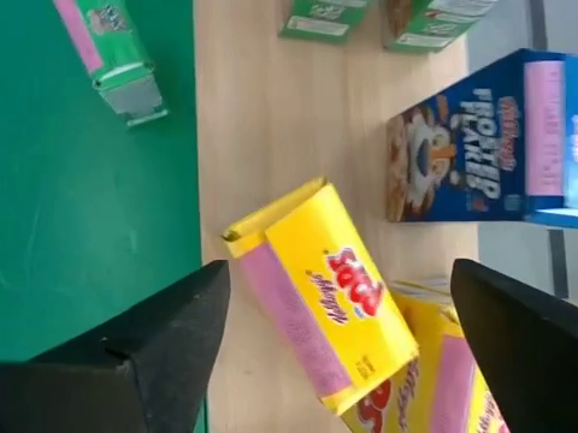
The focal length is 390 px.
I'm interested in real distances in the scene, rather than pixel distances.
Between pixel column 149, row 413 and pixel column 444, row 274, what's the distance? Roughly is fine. Approximately 25 centimetres.
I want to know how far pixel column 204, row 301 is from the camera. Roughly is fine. Roughly 9 centimetres.
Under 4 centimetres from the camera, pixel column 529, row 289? No.
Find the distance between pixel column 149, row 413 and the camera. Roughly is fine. Looks like 7 centimetres.
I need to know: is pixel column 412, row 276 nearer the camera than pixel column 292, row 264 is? No.
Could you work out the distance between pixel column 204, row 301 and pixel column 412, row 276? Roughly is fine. 21 centimetres
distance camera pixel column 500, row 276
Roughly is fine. 9 centimetres from the camera.
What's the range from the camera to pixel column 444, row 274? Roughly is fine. Roughly 27 centimetres from the viewpoint.
